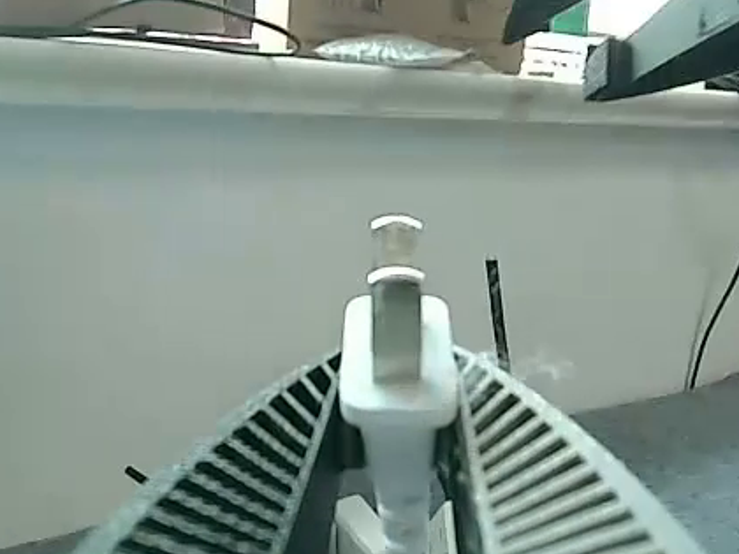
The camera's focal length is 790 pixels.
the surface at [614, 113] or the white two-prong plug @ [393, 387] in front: white two-prong plug @ [393, 387]
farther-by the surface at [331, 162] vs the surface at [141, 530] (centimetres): 39.4
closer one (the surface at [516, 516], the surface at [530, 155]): surface at [516, 516]
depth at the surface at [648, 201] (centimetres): 63.1
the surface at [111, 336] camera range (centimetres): 45.1
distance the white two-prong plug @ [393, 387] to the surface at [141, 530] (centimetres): 3.9
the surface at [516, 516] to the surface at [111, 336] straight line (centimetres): 39.3
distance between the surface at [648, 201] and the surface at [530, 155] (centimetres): 13.5
